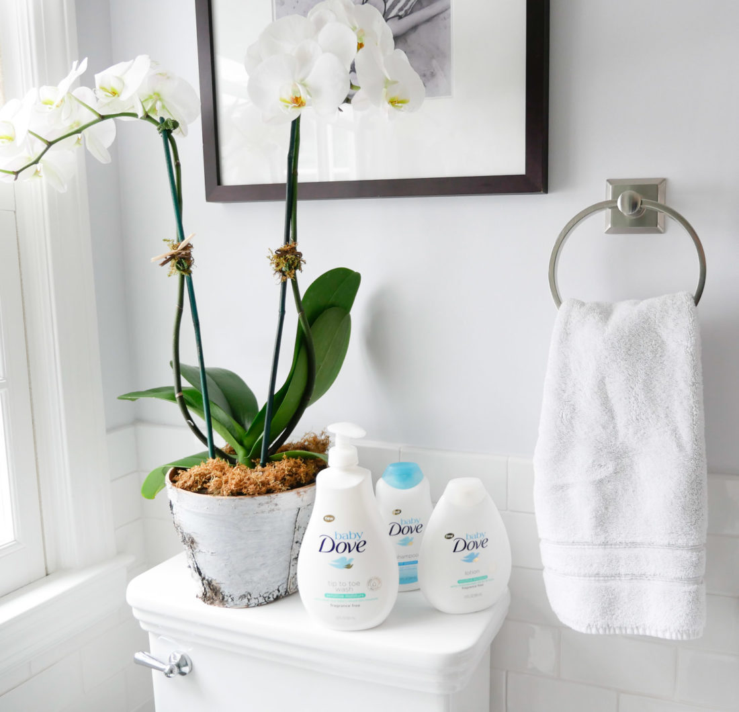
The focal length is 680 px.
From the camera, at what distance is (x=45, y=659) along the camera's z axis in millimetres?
1089

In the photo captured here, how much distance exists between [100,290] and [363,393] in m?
0.51

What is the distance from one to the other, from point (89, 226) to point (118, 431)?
367mm

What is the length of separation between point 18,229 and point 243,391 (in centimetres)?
44

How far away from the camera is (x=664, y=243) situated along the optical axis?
34.7 inches

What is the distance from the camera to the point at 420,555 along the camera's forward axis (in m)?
0.86

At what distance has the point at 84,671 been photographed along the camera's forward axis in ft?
3.81

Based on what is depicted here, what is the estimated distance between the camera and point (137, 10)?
3.80 ft

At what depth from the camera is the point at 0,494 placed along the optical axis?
1.08m

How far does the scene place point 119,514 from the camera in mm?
1253

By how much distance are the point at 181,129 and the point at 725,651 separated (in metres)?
1.00

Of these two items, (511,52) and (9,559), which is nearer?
(511,52)

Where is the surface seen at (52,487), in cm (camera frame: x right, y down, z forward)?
(-53, 22, 115)

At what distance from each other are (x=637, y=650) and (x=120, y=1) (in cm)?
131

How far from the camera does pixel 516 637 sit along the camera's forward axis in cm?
102

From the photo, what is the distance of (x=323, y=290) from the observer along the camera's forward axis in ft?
3.24

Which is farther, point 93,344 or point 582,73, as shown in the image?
point 93,344

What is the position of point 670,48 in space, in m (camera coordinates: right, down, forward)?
(0.37, -0.38, 0.85)

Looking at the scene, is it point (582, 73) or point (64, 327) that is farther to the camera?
point (64, 327)

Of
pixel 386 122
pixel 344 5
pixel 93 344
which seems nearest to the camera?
pixel 344 5

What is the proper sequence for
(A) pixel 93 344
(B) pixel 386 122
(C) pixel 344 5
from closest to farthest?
(C) pixel 344 5 → (B) pixel 386 122 → (A) pixel 93 344

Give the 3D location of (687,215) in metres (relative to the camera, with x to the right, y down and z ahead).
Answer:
(0.40, -0.18, 0.87)

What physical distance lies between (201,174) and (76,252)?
0.79 ft
